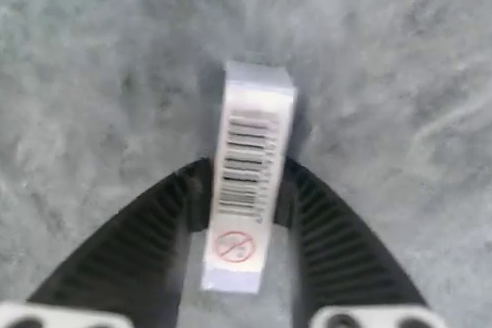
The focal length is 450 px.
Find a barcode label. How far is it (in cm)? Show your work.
Pixel: (250, 143)
Edge pixels: (223, 161), (269, 169)
Size in the image = √((269 − 223)² + (169 − 161)²) = 47 px
True size ≈ 1.1 cm
Distance = focal length × true size ÷ size in the image = 450 × 1.1 ÷ 47 = 10.5 cm
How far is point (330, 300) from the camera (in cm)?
8.4
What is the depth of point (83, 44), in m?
0.109
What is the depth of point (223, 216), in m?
0.114
